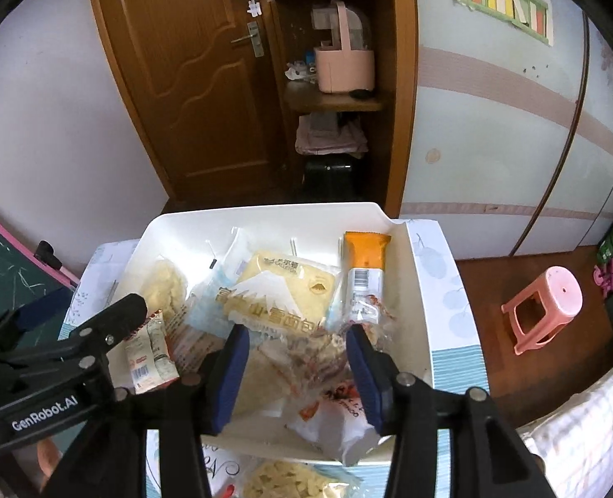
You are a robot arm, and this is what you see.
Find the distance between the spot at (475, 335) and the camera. Approximately 9.6 in
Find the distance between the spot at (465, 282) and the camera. Approximately 40.0 in
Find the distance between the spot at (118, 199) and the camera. Approximately 41.2 in
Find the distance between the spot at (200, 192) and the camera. Approximately 61.2 in
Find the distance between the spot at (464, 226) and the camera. Approximately 35.8 in
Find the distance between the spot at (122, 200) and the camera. Approximately 42.7 in
